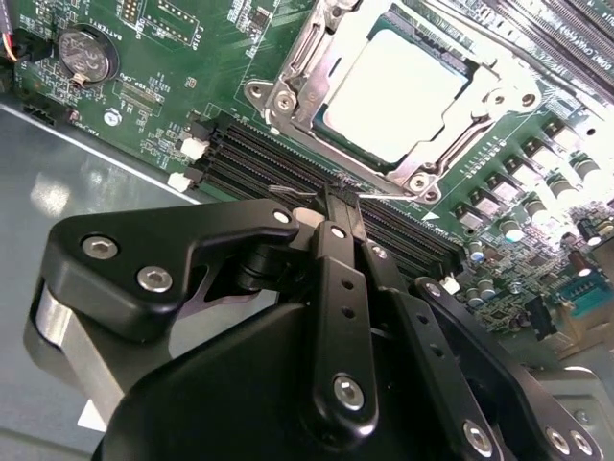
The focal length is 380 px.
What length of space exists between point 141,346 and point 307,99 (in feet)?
0.371

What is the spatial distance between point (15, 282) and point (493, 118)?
0.185 metres

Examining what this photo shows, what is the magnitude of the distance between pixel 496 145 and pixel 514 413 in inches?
4.44

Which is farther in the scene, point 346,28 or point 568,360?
point 568,360

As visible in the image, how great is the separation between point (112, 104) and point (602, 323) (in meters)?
0.266

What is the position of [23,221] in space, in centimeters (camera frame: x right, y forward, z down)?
(-10.7, 14.2, -0.2)

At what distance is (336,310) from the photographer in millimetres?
85

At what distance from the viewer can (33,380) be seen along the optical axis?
0.113 meters

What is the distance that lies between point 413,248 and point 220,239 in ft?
0.436

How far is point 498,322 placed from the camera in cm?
23.8

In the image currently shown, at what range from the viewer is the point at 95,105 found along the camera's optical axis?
17.2 cm

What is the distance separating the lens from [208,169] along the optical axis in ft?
0.587

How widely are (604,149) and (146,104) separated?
0.199 metres

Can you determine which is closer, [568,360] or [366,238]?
[366,238]

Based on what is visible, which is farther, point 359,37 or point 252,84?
point 252,84

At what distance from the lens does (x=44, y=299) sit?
7.5 centimetres

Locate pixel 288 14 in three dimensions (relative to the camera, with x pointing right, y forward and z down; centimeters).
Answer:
(-0.6, 13.9, -7.8)

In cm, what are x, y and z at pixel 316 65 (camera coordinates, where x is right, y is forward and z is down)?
(0.4, 14.3, -6.1)

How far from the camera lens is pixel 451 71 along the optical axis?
0.138 m

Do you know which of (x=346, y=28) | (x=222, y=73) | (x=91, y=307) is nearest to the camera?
(x=91, y=307)

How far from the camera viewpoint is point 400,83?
0.142 metres

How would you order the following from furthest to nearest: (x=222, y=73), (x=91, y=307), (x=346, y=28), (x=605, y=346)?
(x=605, y=346) → (x=222, y=73) → (x=346, y=28) → (x=91, y=307)

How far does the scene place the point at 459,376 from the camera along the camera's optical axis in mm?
81
